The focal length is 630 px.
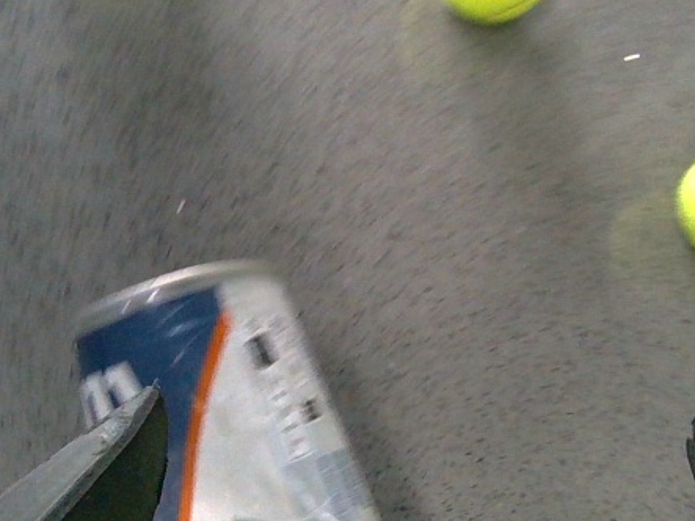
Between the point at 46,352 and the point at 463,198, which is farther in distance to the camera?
the point at 463,198

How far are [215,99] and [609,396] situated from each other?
0.241 metres

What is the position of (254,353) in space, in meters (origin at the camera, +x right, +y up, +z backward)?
(-0.030, -0.030, -0.201)

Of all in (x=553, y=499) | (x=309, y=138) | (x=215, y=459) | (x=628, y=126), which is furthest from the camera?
(x=628, y=126)

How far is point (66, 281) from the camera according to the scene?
25.5 centimetres

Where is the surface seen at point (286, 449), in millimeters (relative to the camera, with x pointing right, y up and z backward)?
(-19, -59, -194)

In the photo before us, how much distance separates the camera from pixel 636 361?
31.5 centimetres

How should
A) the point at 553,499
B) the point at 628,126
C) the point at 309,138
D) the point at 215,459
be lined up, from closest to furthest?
the point at 215,459
the point at 553,499
the point at 309,138
the point at 628,126

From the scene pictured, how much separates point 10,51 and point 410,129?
190mm

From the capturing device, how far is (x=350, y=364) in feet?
0.910

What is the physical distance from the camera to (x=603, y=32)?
0.394 meters

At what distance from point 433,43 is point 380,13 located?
0.111 feet

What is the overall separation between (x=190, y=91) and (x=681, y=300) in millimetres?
279

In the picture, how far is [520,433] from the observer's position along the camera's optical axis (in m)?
0.287

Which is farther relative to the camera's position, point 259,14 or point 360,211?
point 259,14

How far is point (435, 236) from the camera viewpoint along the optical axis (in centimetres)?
31.1

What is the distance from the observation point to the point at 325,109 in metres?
0.315

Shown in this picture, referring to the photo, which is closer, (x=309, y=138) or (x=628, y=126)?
(x=309, y=138)

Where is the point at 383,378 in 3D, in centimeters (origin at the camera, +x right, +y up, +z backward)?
(1.6, -5.3, -27.9)

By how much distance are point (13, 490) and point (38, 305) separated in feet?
0.632

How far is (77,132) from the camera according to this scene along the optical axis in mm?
278

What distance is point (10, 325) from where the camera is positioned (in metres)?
0.245

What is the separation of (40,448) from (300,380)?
0.107m
